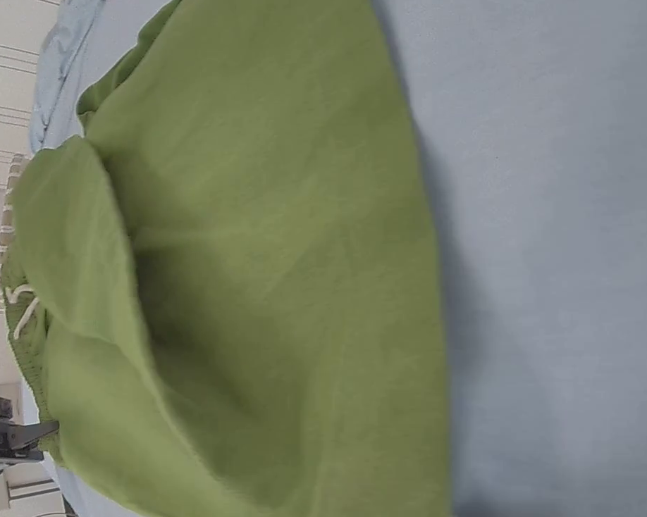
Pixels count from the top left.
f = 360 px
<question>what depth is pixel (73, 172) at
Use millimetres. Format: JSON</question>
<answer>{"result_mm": 216}</answer>
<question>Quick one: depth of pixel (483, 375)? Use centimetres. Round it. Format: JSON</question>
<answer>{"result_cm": 7}</answer>
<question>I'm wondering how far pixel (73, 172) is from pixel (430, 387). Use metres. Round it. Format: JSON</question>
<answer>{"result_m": 0.25}</answer>
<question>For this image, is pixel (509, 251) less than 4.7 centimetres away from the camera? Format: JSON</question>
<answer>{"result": false}</answer>
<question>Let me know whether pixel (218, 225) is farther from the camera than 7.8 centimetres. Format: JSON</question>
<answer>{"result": true}</answer>
